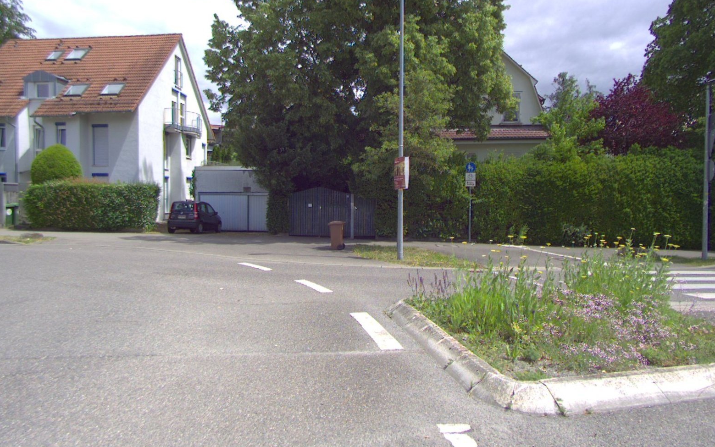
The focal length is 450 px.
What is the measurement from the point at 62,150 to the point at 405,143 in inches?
643

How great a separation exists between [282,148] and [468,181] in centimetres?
786

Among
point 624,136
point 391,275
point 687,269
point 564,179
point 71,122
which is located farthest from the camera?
point 71,122

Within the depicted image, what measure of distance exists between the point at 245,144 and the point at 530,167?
11.7 m

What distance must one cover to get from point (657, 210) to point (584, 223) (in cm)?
265

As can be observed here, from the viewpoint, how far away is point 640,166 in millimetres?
18369

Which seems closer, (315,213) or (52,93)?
(315,213)

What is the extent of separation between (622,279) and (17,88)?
31.4 m

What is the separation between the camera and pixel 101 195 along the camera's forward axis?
19.7 metres

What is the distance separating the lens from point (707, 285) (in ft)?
30.3

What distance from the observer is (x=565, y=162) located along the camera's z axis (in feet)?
61.3

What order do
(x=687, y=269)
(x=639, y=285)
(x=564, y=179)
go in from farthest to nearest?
(x=564, y=179), (x=687, y=269), (x=639, y=285)

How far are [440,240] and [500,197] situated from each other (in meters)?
3.14

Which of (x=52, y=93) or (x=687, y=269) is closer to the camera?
(x=687, y=269)

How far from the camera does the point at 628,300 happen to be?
5.05 metres

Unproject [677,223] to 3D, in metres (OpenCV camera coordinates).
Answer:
(12.39, 0.00, 18.35)

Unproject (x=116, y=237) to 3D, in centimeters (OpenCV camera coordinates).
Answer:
(-905, 52, 1647)

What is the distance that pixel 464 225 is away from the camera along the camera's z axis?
19.4 meters

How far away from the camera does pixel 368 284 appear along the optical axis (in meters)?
8.20

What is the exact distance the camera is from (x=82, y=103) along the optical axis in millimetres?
23914

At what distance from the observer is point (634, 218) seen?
60.4ft

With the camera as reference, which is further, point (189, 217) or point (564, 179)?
point (189, 217)

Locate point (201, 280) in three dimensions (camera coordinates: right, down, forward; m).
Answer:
(-2.87, 1.01, 8.14)
